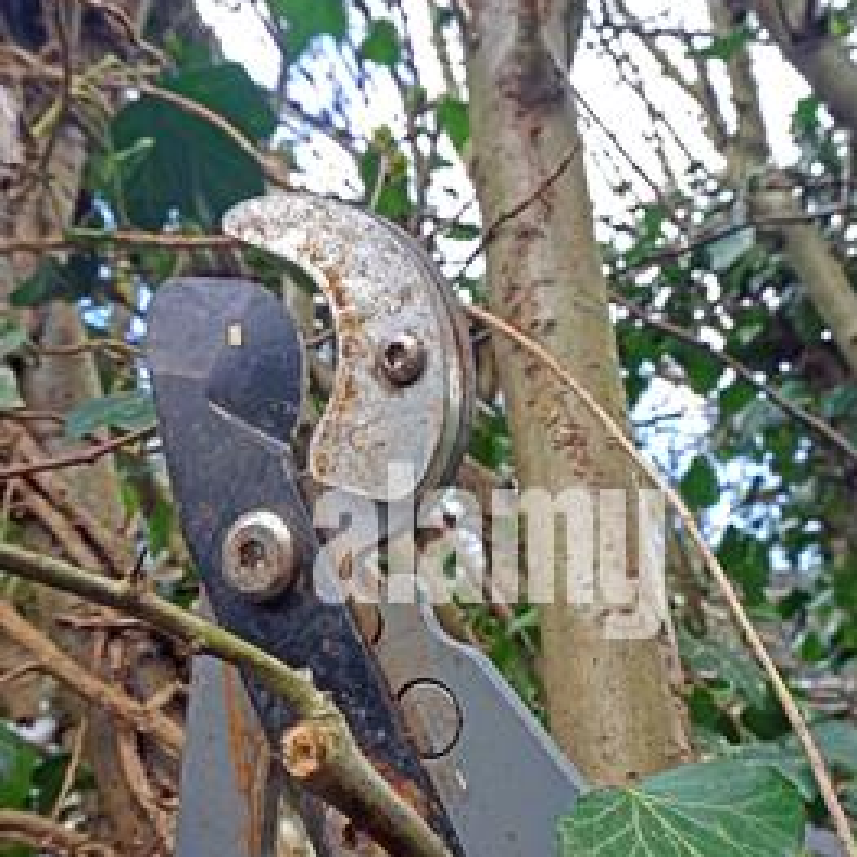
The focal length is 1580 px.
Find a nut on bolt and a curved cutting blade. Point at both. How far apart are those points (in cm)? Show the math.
Nut on bolt: pixel (259, 555), depth ≈ 33.2 cm
Curved cutting blade: pixel (366, 327), depth ≈ 34.9 cm
Gap in the image plane ≈ 5.5 cm
Depth gap = 34.9 − 33.2 = 1.7 cm
Total distance = √(gap in the image plane² + depth gap²) = √(5.5² + 1.7²) = 5.8 cm
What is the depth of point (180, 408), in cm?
34.6
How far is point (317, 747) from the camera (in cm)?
24.5
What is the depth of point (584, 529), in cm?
43.8
